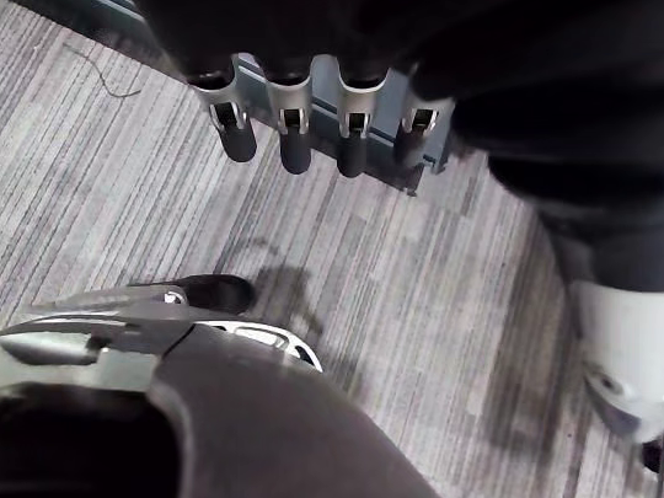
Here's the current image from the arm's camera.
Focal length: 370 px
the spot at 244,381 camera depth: 114 millimetres
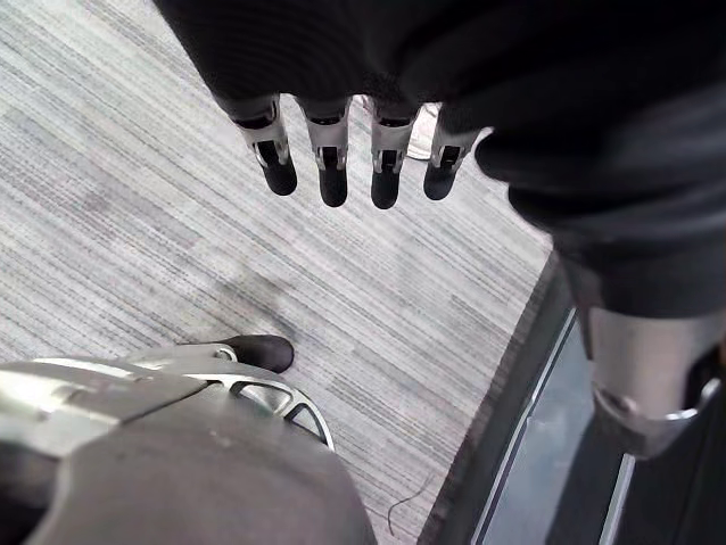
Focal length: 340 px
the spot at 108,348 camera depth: 524 millimetres
